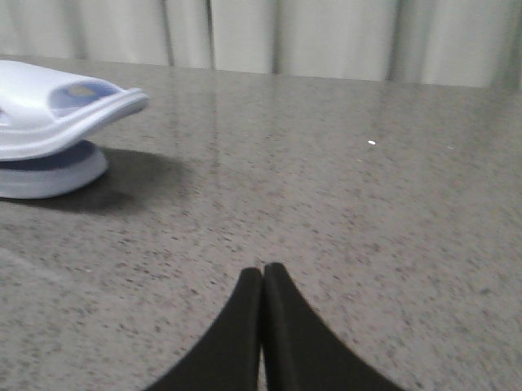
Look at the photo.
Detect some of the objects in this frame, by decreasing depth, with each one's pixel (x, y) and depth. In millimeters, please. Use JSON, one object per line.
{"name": "white curtain", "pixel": [465, 42], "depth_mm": 519}
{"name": "white plastic device", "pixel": [44, 112], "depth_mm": 257}

